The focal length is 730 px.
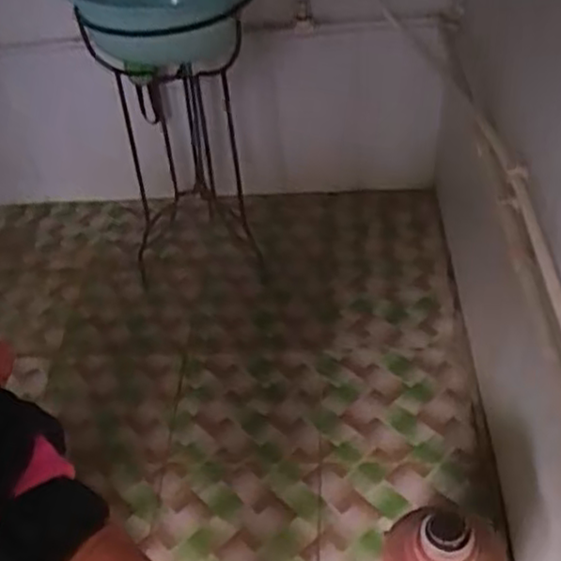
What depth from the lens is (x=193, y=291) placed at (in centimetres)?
183.5

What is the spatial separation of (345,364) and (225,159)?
22.52 inches

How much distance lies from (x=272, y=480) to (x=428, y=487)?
0.945 feet

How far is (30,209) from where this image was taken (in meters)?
2.080

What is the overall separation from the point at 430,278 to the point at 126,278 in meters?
0.749

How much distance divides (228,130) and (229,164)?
0.093 m

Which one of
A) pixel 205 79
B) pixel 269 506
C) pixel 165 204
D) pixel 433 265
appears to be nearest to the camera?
pixel 269 506

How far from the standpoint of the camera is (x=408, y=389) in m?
1.479

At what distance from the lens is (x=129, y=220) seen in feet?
6.624

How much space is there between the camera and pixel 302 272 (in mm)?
1798

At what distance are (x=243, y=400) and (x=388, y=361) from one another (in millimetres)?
314

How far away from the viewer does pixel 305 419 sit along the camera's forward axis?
1441mm

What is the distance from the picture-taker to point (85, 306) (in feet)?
6.028

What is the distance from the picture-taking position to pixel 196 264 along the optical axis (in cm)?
187.9

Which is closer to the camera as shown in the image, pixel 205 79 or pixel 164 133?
pixel 205 79

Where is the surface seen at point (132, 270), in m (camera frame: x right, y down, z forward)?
(-0.374, -0.026, 1.838)

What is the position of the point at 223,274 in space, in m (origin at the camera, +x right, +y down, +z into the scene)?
(-0.144, -0.014, 1.834)

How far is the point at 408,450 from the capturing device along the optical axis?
1.372 m

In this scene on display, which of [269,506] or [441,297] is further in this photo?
[441,297]

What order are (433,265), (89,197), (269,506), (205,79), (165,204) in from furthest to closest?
(89,197) > (165,204) > (433,265) > (205,79) > (269,506)

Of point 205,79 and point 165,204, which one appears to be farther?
point 165,204

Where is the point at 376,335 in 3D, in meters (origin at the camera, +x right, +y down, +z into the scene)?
(0.216, 0.123, 1.644)

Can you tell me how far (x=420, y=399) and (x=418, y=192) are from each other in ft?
2.095
